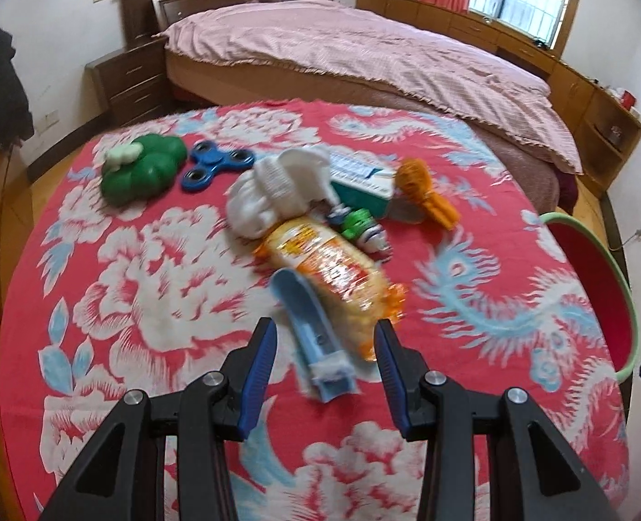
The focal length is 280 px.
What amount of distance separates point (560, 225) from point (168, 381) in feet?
1.533

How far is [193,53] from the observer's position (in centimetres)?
96.3

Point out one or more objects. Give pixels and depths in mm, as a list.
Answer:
- blue fidget spinner (218,164): 232 mm
- orange cloth (424,189): 196 mm
- green toy (143,166): 198 mm
- orange snack packet (332,267): 159 mm
- bed (355,52): 727 mm
- crumpled white tissue (278,189): 172 mm

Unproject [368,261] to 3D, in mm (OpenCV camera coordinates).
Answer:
(29, 1, 167)

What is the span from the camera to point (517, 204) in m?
0.249

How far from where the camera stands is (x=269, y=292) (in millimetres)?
172

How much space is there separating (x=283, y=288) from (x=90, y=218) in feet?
0.685

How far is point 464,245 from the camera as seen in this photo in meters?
0.207

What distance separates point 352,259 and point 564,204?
0.818 m

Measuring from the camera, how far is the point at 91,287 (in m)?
0.159

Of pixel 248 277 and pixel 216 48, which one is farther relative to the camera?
pixel 216 48

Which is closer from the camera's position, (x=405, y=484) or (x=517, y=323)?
(x=405, y=484)

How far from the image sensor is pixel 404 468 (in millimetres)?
115

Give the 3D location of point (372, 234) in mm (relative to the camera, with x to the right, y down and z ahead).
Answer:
(34, -17, 181)

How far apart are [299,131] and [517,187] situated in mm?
268

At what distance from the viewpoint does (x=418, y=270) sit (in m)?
0.189

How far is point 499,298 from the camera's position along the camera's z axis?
17.9cm

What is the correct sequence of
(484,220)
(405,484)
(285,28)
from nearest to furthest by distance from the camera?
(405,484)
(484,220)
(285,28)
